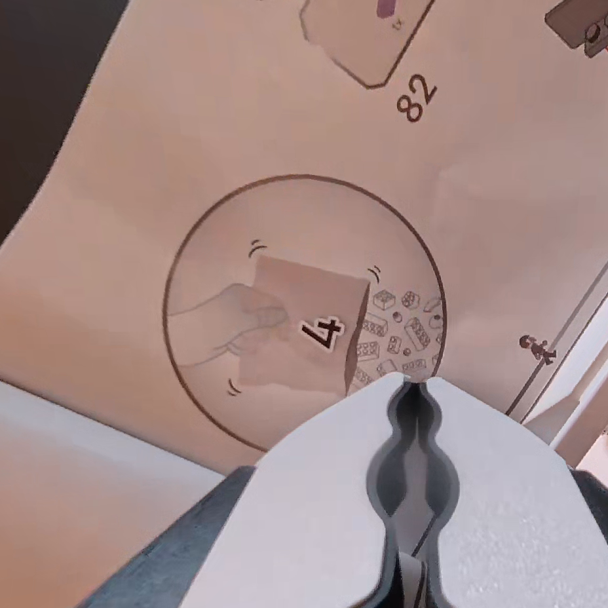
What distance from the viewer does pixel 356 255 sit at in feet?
0.437

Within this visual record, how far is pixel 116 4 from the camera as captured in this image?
0.134 m

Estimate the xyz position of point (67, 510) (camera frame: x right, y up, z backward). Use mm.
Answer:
(-49, -46, -121)

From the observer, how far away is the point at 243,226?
0.134 m

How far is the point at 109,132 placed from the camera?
0.438 feet

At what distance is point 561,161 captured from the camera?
13.0 cm

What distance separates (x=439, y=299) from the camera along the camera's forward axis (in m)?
0.134

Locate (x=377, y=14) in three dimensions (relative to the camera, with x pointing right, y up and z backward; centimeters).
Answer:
(1.9, 5.9, -12.8)

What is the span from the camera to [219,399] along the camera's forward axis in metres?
0.133

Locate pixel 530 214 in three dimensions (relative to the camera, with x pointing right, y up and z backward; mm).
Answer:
(58, 22, -130)

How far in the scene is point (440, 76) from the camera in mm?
128

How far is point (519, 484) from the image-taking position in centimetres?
8.1
